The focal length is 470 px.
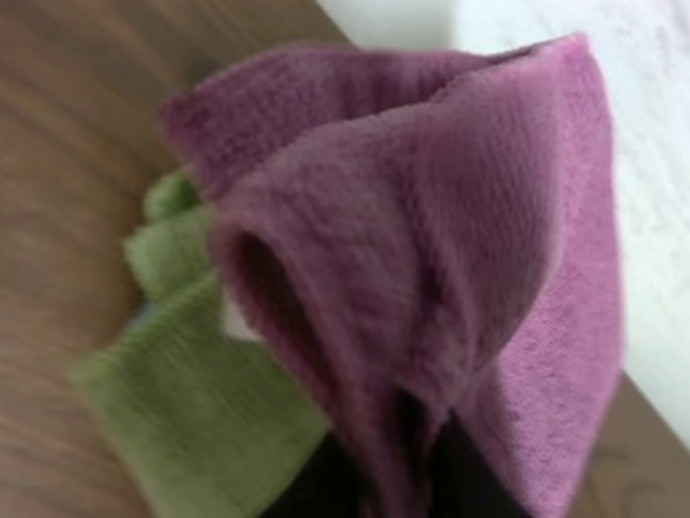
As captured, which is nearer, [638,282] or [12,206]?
[12,206]

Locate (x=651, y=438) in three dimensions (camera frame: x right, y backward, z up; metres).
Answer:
(0.332, -0.469, -0.194)

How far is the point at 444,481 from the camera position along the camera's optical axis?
0.063 metres

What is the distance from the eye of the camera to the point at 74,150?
0.650 ft

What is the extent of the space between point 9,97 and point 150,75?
0.053 meters

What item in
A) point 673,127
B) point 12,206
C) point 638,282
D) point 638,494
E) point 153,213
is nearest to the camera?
point 12,206

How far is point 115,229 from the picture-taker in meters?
0.204

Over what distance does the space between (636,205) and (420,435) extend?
310 mm

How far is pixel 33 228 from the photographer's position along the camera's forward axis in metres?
0.189

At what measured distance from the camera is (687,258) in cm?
32.3

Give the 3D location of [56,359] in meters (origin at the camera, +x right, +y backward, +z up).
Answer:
(-0.109, -0.189, -0.038)

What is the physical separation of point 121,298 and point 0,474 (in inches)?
2.79

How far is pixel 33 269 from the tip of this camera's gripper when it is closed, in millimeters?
159

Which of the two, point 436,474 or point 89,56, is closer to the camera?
point 436,474

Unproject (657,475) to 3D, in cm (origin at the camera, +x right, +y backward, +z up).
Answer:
(34.0, -47.0, -23.6)

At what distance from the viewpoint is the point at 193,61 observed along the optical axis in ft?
0.750

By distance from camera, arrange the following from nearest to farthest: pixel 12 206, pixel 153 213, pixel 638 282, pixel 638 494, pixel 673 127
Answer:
pixel 12 206
pixel 153 213
pixel 673 127
pixel 638 282
pixel 638 494

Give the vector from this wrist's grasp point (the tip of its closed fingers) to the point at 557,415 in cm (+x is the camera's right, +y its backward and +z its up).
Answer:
(5.6, -4.3, -1.4)

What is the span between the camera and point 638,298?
0.377m

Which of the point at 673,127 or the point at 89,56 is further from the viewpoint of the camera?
the point at 673,127

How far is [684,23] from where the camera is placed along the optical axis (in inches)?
8.52

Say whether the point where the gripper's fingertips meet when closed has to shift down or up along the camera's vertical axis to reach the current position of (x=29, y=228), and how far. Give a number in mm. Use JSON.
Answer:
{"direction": "up", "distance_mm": 45}

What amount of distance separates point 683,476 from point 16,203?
0.676 metres

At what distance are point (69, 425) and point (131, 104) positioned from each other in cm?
13.3

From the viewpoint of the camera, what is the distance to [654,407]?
19.72 inches

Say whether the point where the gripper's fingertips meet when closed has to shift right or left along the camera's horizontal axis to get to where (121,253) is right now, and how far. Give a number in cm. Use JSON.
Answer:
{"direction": "left", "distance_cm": 10.1}

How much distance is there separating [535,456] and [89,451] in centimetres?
16.7
